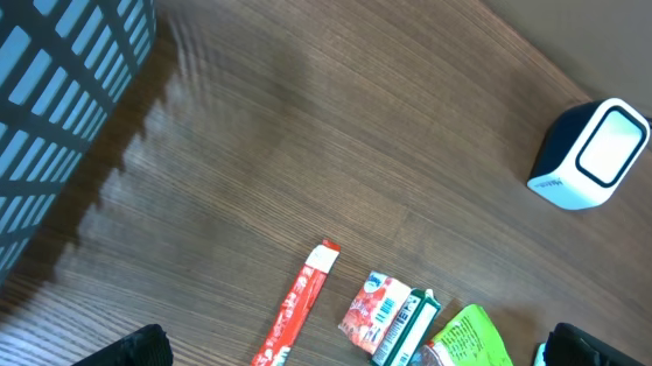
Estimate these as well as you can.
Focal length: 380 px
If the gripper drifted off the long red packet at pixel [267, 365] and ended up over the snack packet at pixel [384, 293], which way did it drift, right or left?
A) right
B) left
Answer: A) right
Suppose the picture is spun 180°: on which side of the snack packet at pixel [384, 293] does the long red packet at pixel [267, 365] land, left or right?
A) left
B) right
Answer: B) right
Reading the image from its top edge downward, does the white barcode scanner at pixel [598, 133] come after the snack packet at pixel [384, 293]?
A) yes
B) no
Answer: B) no
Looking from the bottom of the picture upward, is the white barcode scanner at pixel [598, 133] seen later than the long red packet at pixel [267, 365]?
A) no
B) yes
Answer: B) yes
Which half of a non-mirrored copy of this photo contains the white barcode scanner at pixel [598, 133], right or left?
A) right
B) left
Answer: A) right
